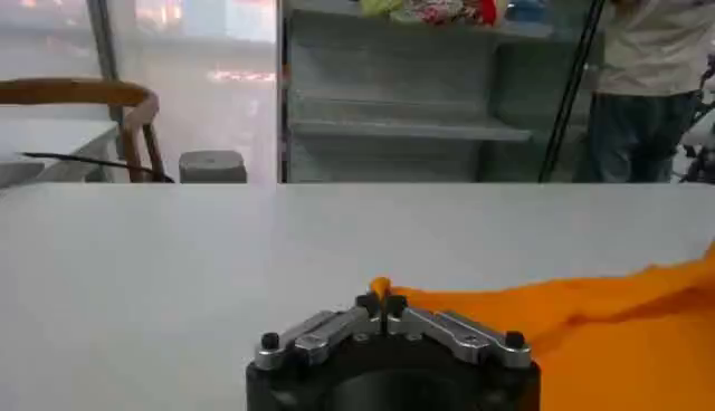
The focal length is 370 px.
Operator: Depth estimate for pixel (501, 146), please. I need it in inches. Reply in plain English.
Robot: Approximately 63.3 inches.
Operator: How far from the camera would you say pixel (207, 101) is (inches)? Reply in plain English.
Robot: That's 64.3 inches.
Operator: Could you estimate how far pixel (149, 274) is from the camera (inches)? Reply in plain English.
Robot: The depth is 12.8 inches.
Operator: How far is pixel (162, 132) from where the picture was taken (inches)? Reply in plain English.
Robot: 65.6 inches from the camera.
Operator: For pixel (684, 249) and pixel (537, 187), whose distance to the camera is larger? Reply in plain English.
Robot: pixel (537, 187)
